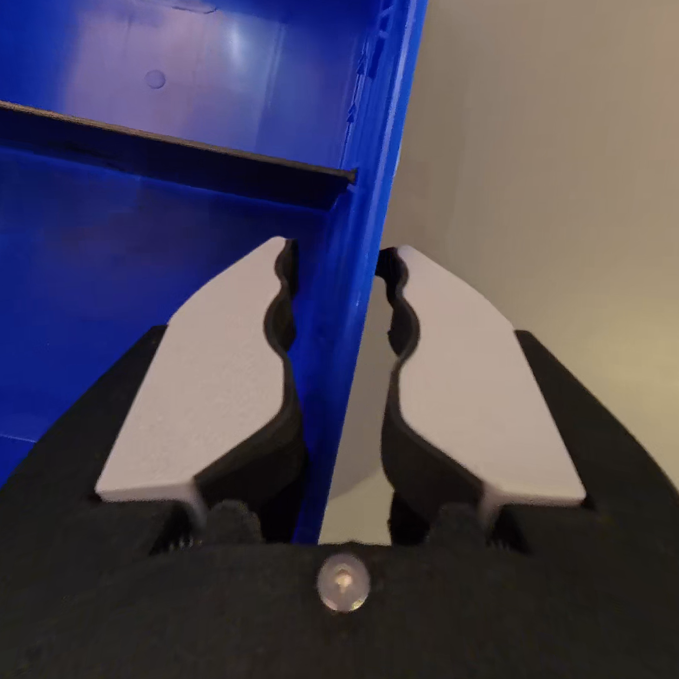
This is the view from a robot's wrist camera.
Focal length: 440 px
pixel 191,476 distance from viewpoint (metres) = 0.067
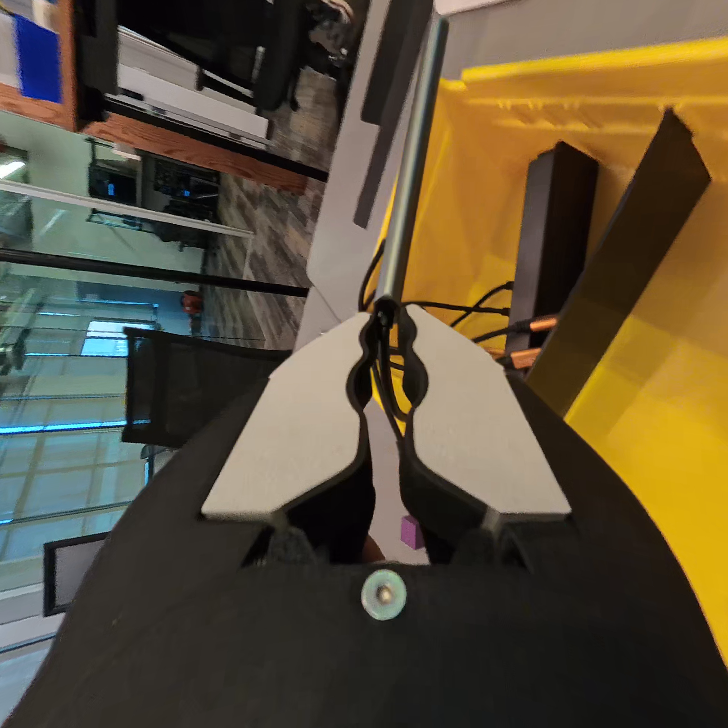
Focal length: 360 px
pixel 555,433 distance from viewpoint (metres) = 0.076
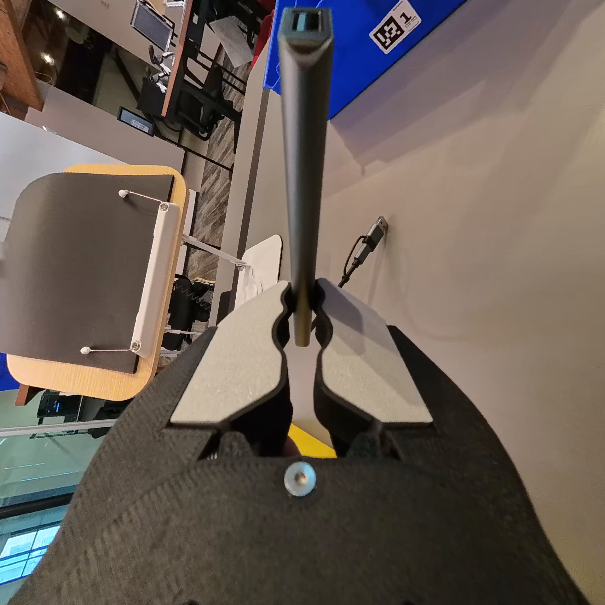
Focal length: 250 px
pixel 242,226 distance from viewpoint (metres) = 0.601
